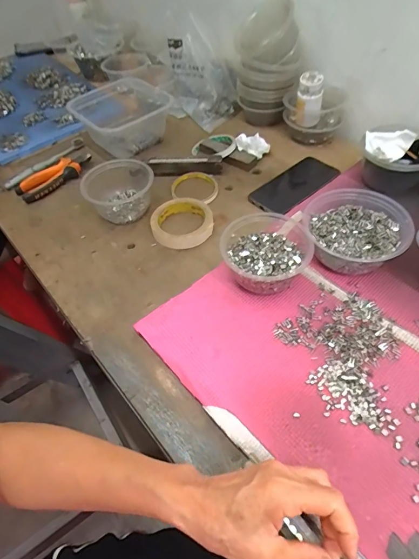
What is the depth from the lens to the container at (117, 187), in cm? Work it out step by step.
Edge pixels: (79, 184), (153, 184)
Actual size across the view ≈ 12.3 cm
Apparent size = 153 − 79 = 74 px
Focal length ≈ 360 px
Distance = focal length × actual size / apparent size = 360 × 12.3 / 74 = 59.8 cm
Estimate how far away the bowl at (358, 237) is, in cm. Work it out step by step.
Edge pixels: (303, 226), (414, 226)
Actual size across the view ≈ 15.4 cm
Apparent size = 414 − 303 = 111 px
Distance = focal length × actual size / apparent size = 360 × 15.4 / 111 = 49.9 cm
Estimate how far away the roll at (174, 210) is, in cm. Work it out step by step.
Edge pixels: (149, 224), (214, 224)
Actual size across the view ≈ 10.3 cm
Apparent size = 214 − 149 = 65 px
Distance = focal length × actual size / apparent size = 360 × 10.3 / 65 = 57.0 cm
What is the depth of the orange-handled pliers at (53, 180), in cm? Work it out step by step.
Edge pixels: (19, 195), (90, 154)
Actual size across the view ≈ 15.4 cm
Apparent size = √((90 − 19)² + (195 − 154)²) = 82 px
Distance = focal length × actual size / apparent size = 360 × 15.4 / 82 = 67.6 cm
